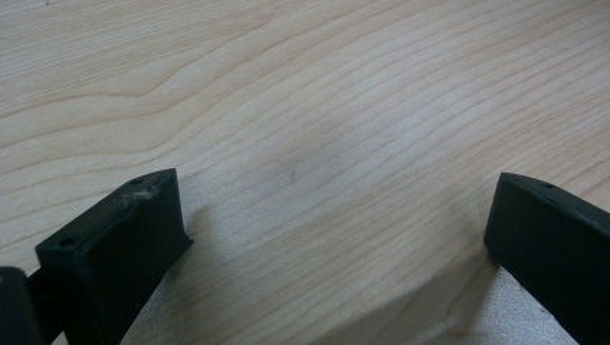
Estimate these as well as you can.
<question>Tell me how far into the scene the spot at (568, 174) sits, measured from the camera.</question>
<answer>Roughly 10.6 centimeters from the viewpoint.</answer>
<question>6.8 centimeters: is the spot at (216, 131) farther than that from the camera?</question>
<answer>Yes</answer>
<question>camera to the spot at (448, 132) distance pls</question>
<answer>I'd estimate 11.3 centimeters.</answer>
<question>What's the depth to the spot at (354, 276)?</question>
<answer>Close to 9.2 centimeters.</answer>
